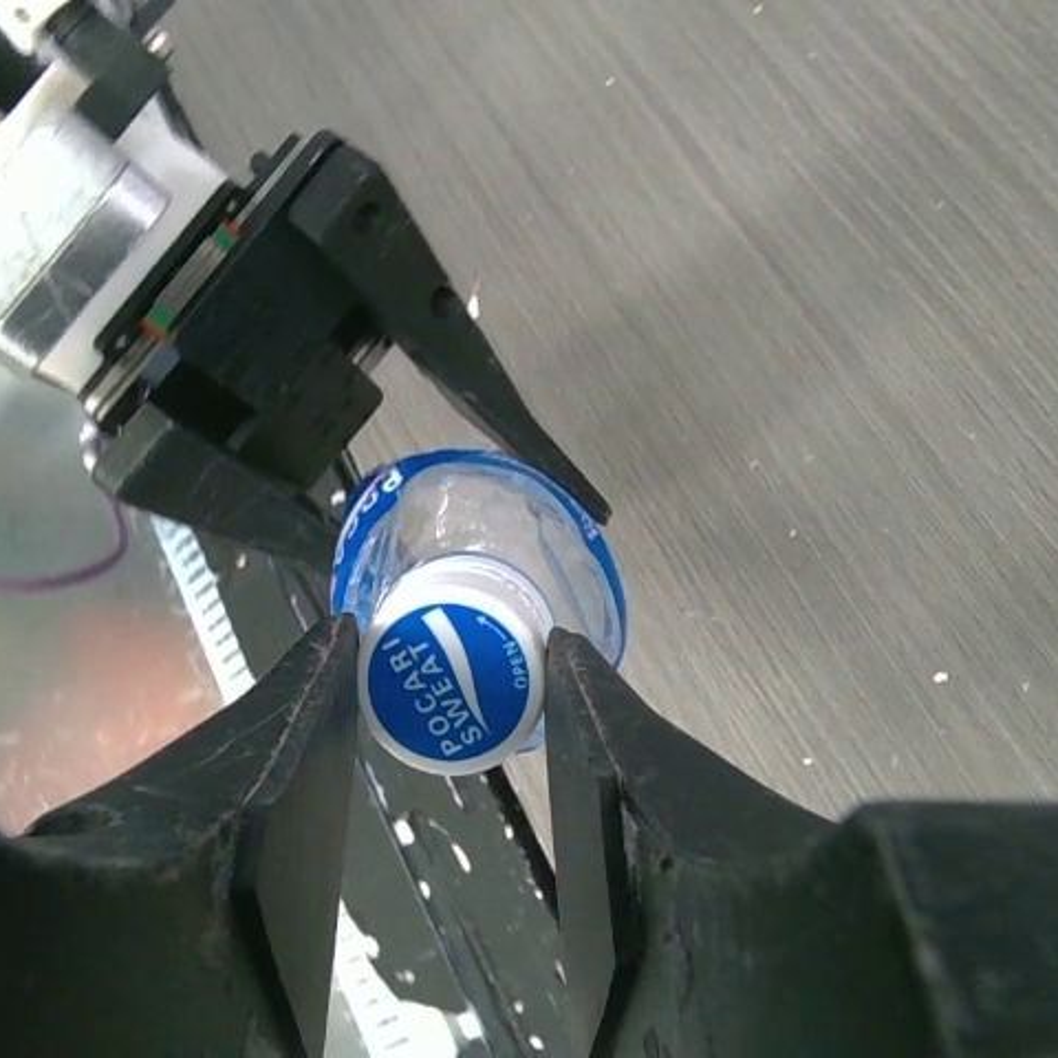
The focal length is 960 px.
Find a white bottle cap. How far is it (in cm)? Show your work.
Position in the image: (448, 673)
Opposite edges: (441, 774), (463, 555)
Span in the image = √((463 - 441)² + (774 - 555)²) = 220 px
Physical span ≈ 3.3 cm
Distance from the camera = focal length · physical span / span in the image = 960 · 3.3 / 220 = 14.4 cm
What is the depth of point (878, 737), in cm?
38.3
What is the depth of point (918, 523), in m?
0.383
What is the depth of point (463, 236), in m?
0.497
